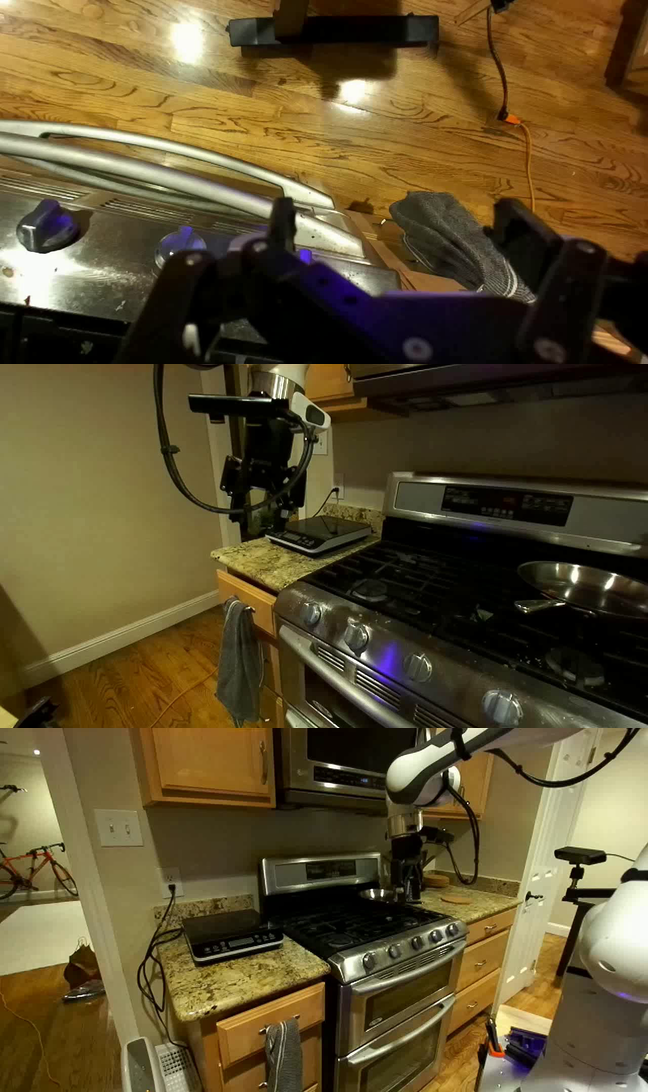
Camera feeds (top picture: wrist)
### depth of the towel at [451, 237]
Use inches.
27.1 inches

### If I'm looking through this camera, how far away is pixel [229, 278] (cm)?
11.1 centimeters

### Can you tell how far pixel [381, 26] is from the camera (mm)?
1199 millimeters

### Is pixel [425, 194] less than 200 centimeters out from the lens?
yes

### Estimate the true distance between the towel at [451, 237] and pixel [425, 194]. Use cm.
23.5 centimeters

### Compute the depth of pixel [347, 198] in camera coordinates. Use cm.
134.9 centimeters

